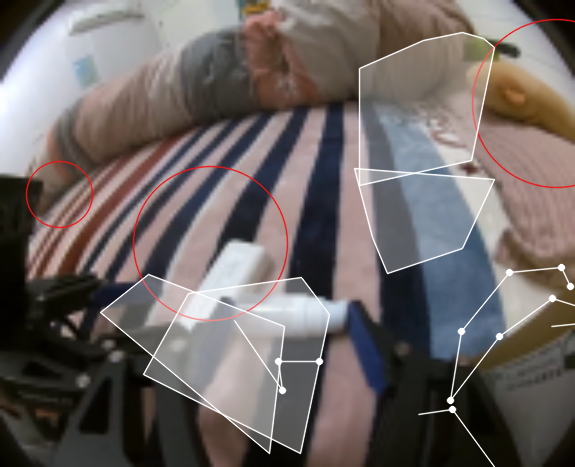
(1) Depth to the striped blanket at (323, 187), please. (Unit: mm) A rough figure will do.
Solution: 205 mm
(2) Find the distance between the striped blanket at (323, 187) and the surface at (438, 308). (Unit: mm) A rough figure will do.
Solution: 146 mm
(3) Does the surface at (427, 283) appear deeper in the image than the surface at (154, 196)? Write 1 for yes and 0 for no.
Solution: 0
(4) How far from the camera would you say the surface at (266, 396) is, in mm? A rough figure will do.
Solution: 101 mm
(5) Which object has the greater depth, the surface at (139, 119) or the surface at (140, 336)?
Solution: the surface at (139, 119)
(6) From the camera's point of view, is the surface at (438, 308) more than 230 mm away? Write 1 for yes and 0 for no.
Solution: 0
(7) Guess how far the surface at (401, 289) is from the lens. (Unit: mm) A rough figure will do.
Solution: 127 mm
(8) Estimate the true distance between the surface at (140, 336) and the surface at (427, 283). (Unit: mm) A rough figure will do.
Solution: 175 mm
